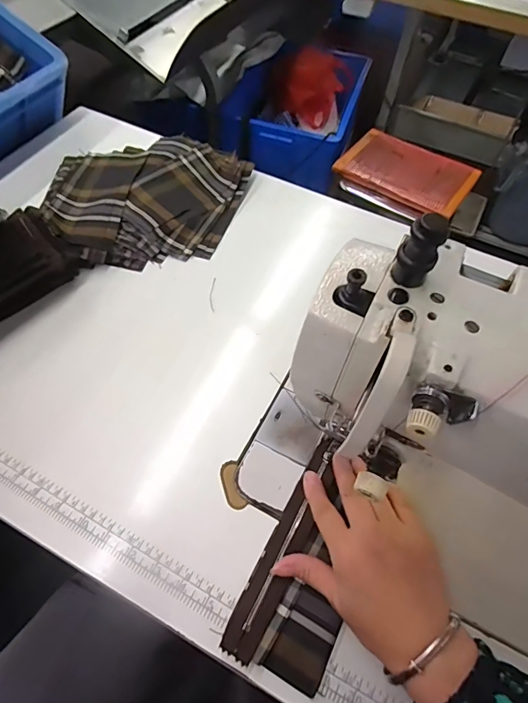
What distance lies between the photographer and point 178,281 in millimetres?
520

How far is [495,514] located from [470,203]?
1.442m

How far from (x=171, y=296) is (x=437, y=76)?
228.3 cm

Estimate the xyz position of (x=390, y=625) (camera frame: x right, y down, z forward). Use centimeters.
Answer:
(8.6, 18.6, 28.8)

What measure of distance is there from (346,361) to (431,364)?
0.046 metres

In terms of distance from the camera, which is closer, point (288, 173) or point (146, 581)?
point (146, 581)

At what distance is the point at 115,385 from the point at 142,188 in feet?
0.858

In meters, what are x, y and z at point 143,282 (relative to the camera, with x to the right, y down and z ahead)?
(-0.147, -0.084, 0.516)

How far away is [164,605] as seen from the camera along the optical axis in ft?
1.115

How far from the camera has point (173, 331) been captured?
501 millimetres

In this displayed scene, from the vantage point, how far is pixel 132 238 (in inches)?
20.59

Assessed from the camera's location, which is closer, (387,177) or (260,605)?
(260,605)

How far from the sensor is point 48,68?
60.5 centimetres

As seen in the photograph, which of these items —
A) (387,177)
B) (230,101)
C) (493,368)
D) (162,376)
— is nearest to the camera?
(493,368)

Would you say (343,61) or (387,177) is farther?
(343,61)

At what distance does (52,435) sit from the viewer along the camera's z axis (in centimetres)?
44.9

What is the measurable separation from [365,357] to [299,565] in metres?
0.206

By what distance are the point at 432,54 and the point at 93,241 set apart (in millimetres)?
2419

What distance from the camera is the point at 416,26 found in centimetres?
127.4

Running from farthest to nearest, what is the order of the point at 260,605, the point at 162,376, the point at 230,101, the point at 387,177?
1. the point at 230,101
2. the point at 387,177
3. the point at 162,376
4. the point at 260,605

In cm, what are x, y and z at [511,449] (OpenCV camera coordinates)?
(12.5, 5.0, 21.5)

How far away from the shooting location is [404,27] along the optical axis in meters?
1.248

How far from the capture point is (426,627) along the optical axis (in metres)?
0.280
